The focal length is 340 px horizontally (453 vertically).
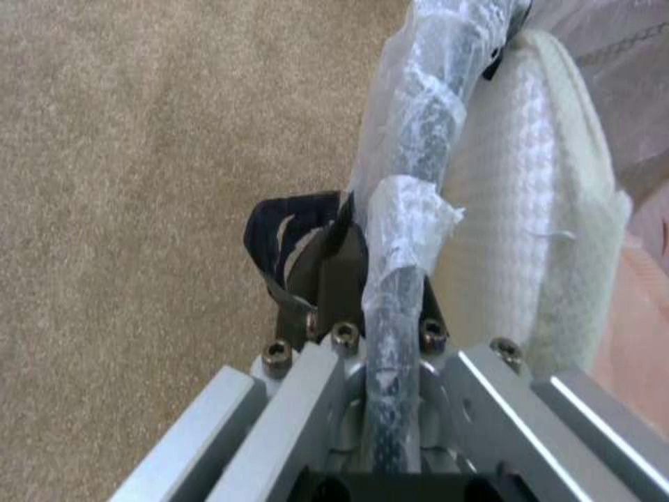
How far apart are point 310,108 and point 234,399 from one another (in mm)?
398

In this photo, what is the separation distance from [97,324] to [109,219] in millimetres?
77

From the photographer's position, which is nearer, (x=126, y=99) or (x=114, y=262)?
(x=114, y=262)

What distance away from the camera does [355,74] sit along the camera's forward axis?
47.9cm

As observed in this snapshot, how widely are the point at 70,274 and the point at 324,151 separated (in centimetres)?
28.0

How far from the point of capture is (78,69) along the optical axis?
35.9cm

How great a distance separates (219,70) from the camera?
0.413 m

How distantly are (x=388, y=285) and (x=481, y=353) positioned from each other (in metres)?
0.028

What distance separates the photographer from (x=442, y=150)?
109 millimetres

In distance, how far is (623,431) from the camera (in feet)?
0.225

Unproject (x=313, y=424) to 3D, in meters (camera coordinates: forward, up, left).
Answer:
(0.074, -0.028, 0.004)

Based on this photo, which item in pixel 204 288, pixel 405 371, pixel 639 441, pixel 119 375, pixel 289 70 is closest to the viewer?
pixel 639 441

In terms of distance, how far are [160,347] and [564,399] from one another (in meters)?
0.320

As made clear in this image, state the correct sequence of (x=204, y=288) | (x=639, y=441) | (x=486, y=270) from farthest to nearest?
(x=204, y=288)
(x=486, y=270)
(x=639, y=441)

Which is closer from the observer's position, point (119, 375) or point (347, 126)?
point (119, 375)

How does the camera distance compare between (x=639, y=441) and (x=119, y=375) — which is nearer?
(x=639, y=441)

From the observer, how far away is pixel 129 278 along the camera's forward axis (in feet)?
1.054

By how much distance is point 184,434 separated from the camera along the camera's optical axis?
0.068 meters

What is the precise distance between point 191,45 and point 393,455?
17.12 inches

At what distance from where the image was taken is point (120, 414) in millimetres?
291

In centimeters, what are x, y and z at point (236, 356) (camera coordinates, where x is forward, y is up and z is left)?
(33.2, -7.5, 9.4)

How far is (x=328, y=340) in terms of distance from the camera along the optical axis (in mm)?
102

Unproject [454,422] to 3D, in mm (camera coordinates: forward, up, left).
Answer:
(91, -34, -33)
